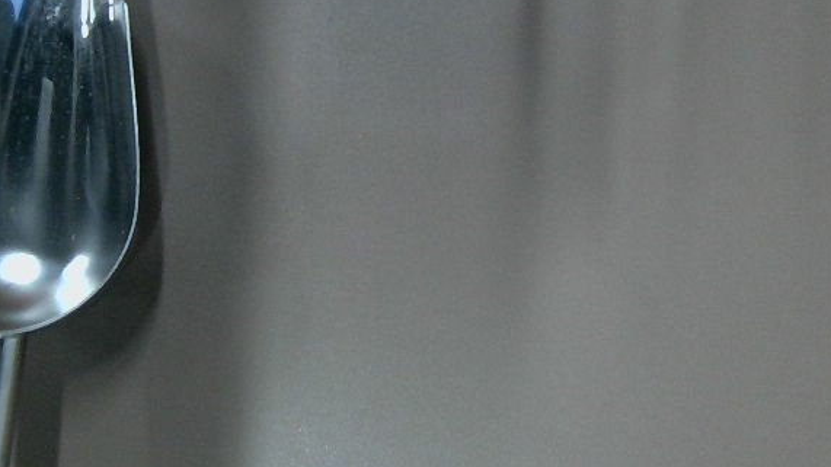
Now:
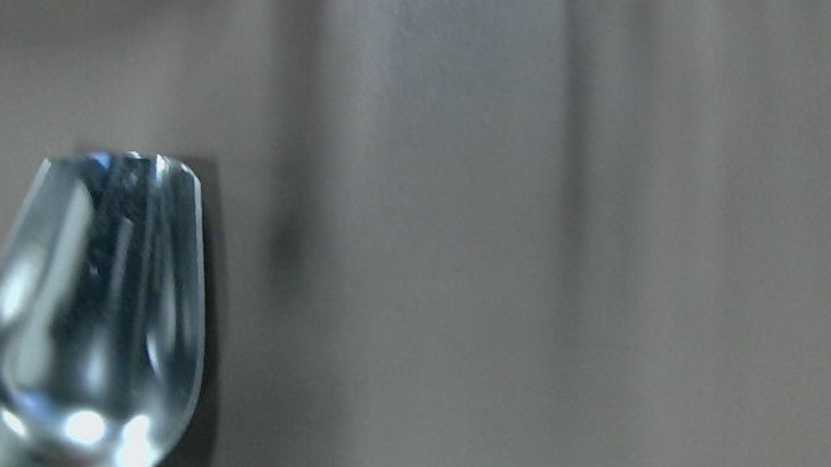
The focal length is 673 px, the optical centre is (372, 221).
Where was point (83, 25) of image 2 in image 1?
out of view
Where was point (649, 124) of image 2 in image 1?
out of view
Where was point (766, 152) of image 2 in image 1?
out of view
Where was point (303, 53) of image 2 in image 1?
out of view
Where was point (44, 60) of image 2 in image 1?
out of view
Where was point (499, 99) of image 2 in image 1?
out of view
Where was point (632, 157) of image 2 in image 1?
out of view
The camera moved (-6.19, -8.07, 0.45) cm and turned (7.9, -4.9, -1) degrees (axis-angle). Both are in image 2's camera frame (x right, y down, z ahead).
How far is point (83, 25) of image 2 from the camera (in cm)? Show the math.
In image 1: out of view, so can't triangulate
Estimated depth ≈ 32.5 cm
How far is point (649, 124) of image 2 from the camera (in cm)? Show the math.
In image 1: out of view, so can't triangulate
Estimated depth ≈ 30.3 cm
